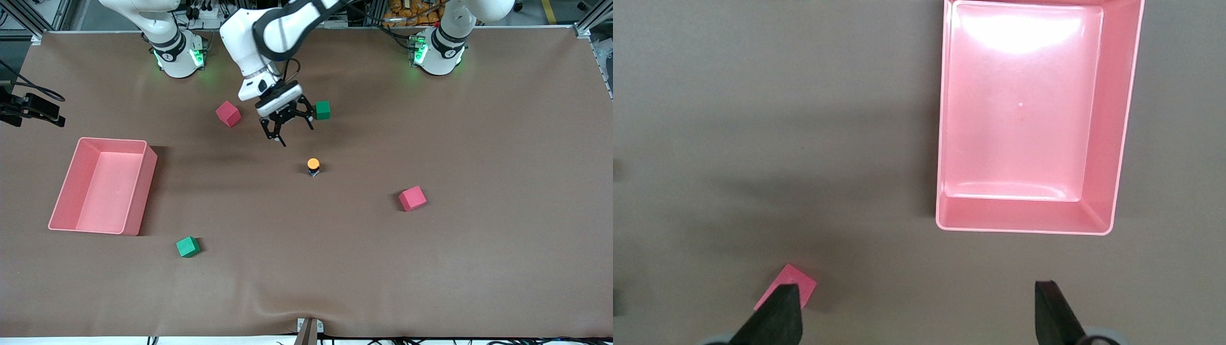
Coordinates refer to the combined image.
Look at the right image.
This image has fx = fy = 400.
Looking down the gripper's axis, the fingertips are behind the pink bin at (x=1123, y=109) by 357mm.
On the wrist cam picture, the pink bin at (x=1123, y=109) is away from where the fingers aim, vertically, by 61mm up.
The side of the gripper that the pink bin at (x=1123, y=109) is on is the right.
